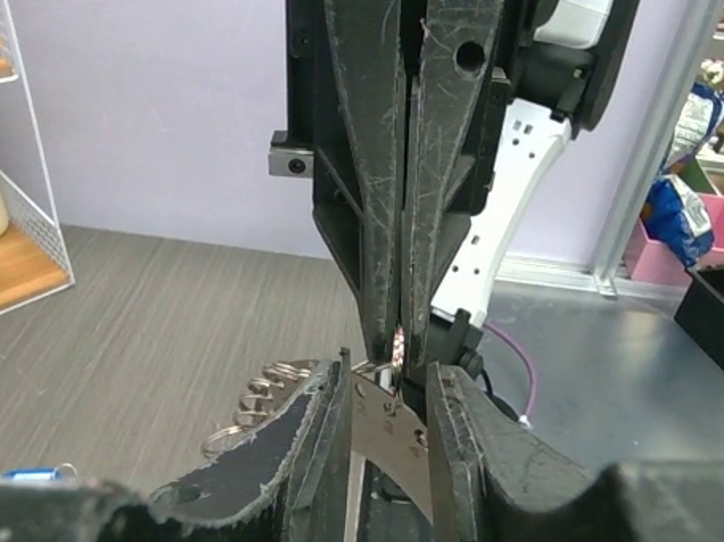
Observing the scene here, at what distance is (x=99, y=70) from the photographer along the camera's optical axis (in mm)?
760

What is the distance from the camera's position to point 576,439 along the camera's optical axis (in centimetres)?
61.5

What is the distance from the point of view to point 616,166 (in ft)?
2.527

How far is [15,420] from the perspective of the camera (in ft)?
1.917

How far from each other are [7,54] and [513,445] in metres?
0.669

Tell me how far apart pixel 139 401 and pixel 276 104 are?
376 millimetres

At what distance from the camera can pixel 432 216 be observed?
6.18 inches

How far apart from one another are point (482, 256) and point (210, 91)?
42.2 centimetres

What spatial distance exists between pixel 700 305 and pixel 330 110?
69.7cm

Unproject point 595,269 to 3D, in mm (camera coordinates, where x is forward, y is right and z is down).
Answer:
(850, 326, -2)

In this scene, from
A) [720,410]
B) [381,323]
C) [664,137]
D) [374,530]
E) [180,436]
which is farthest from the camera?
[664,137]

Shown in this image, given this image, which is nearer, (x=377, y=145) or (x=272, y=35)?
(x=377, y=145)

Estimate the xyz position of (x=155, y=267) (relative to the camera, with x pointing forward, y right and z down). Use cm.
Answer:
(78.9, -25.4, -0.3)

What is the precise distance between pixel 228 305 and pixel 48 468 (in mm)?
260

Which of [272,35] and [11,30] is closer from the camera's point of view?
[11,30]

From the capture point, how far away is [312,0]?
0.177 meters

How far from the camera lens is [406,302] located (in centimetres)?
15.4

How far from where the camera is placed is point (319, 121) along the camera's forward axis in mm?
188

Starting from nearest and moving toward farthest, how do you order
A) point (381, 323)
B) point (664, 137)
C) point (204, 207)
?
point (381, 323)
point (664, 137)
point (204, 207)

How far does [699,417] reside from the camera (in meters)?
0.652

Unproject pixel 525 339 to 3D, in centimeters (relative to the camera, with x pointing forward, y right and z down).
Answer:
(73.4, 19.6, 8.2)

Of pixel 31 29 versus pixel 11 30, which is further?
pixel 31 29

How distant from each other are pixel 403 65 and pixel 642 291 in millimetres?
773
